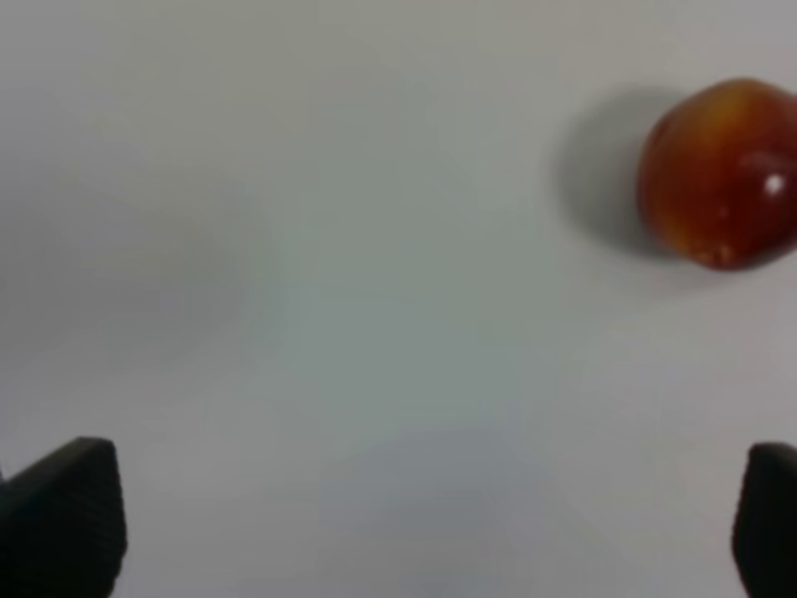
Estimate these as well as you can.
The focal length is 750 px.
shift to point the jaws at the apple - Right by 11.4 centimeters; up by 1.1 centimeters
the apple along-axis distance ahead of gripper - 17.9 centimeters
